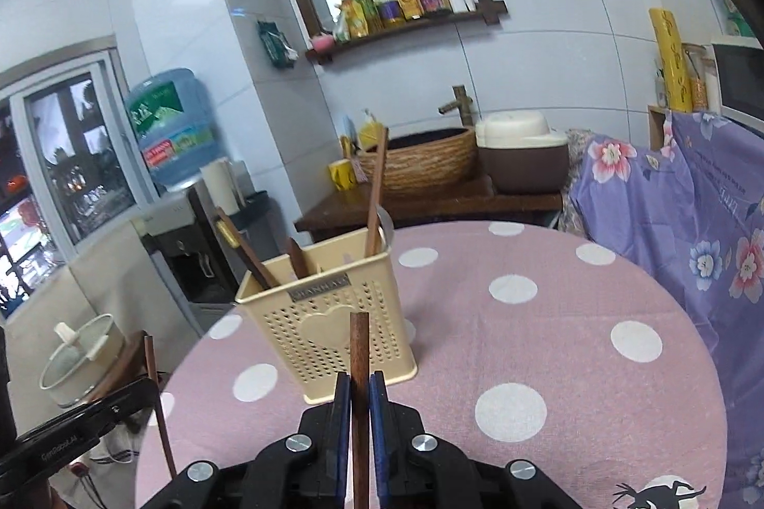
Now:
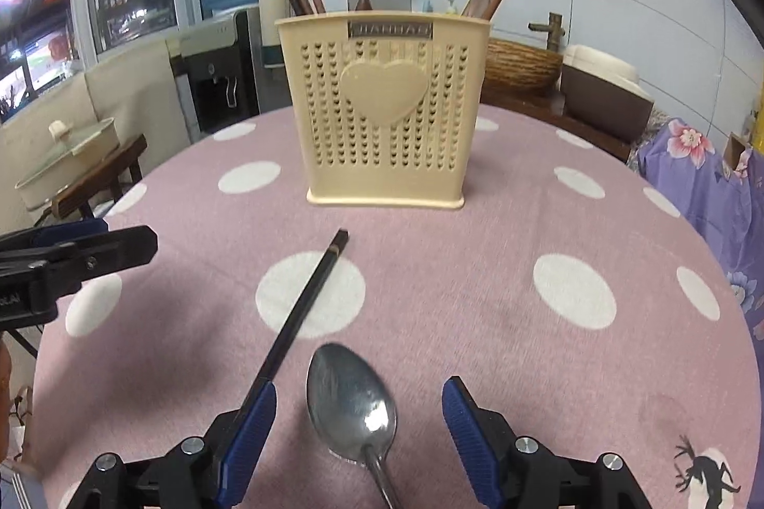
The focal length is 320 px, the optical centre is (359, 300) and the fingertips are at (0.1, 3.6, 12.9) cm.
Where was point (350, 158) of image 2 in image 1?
[325, 372]
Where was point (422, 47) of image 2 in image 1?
[346, 292]
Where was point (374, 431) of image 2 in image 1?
out of view
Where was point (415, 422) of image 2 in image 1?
out of view
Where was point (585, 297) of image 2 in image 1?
[518, 415]
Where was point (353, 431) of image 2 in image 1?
out of view
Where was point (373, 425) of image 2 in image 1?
out of view
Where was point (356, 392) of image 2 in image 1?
out of view
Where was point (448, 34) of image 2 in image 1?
[360, 276]
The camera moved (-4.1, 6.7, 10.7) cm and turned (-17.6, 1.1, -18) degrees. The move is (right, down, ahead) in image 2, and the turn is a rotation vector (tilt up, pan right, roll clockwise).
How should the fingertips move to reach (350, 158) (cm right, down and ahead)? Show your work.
Same point in image 1: (325, 372)
Lens distortion: too large to triangulate
Estimated depth ≈ 22.7 cm
Right of the camera ≈ -0.7 cm
Down from the camera ≈ -10.8 cm
From the fingertips = (right, down, depth) - fingertips = (-0.7, -10.8, 22.7) - (0.1, 3.6, 12.9) = (-0.8, -14.4, 9.8) cm
Between the fingers? no
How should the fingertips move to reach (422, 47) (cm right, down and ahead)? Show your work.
Same point in image 1: (346, 292)
Lens distortion: too large to triangulate
Estimated depth ≈ 15.2 cm
Right of the camera ≈ 4.0 cm
Down from the camera ≈ -16.0 cm
From the fingertips = (right, down, depth) - fingertips = (4.0, -16.0, 15.2) - (0.1, 3.6, 12.9) = (3.9, -19.6, 2.3) cm
Between the fingers? no
